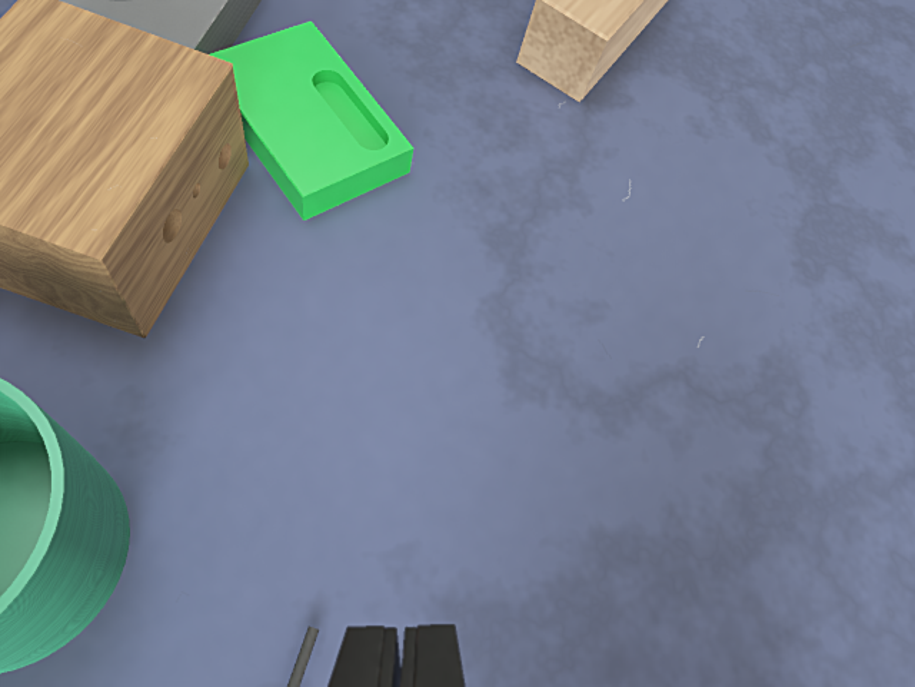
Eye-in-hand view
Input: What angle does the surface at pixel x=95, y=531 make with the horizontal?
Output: 89 deg
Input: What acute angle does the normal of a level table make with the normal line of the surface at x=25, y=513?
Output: 0 deg
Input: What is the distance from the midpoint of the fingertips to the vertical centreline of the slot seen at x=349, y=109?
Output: 20.7 centimetres
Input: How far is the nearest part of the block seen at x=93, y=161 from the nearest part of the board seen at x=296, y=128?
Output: 0.5 centimetres
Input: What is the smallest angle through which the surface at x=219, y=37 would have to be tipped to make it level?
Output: 90 deg
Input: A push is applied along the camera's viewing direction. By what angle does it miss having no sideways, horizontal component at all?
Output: 27 deg
